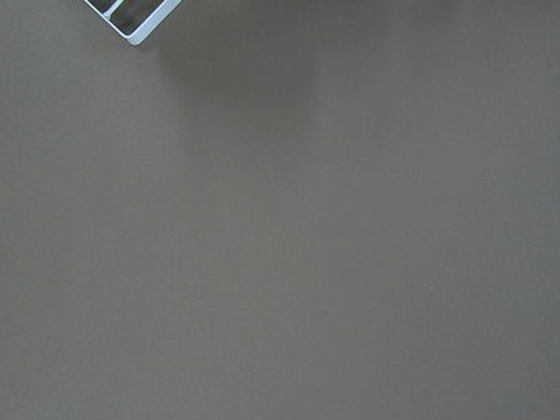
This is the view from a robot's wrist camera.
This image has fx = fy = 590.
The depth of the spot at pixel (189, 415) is 39 cm.
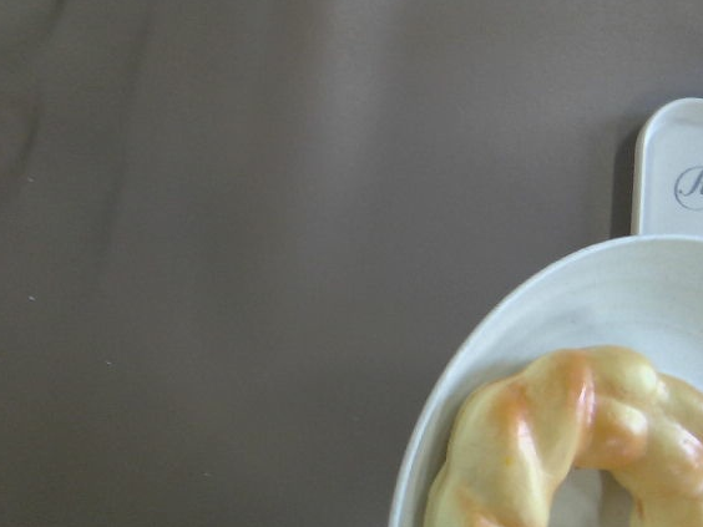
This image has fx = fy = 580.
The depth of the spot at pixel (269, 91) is 34 cm.
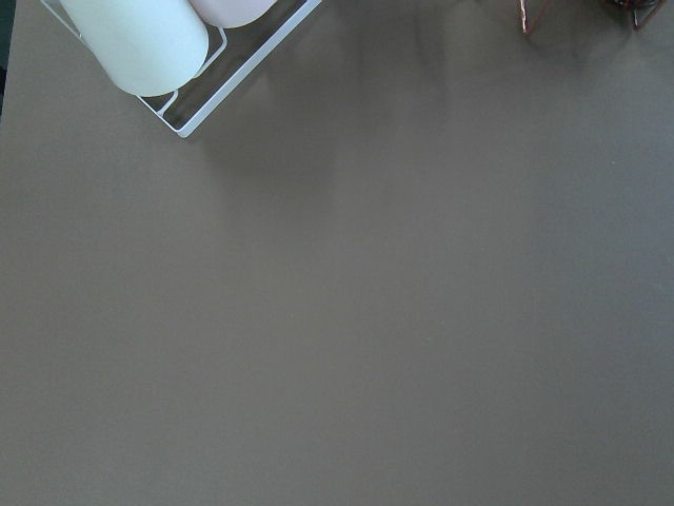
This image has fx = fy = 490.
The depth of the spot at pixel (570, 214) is 39 cm.
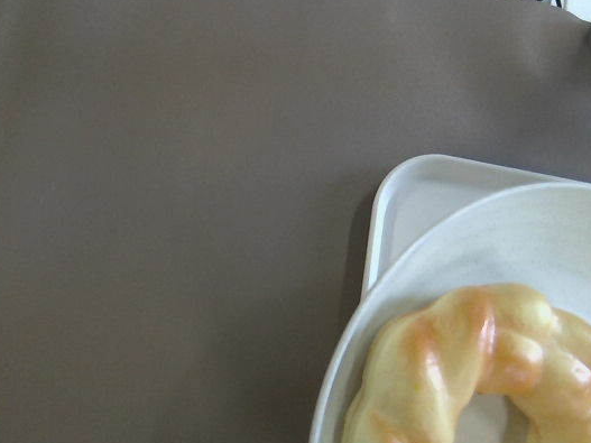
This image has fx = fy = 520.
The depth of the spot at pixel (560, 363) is 17 cm.
